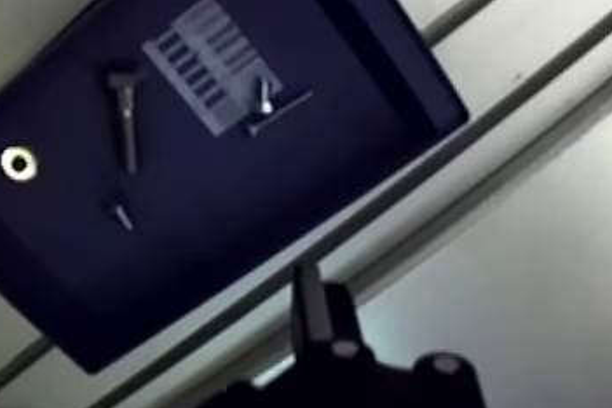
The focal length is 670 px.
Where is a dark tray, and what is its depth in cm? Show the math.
Pixel: (257, 0)
Edge pixels: (90, 9), (263, 261)
Size in the image = √((263 − 90)² + (261 − 9)²) = 306 px
True size ≈ 13.0 cm
Depth = focal length × true size ÷ size in the image = 670 × 13.0 ÷ 306 = 28.5 cm
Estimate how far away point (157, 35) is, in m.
0.264
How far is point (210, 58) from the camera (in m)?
0.269
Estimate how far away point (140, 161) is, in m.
0.287
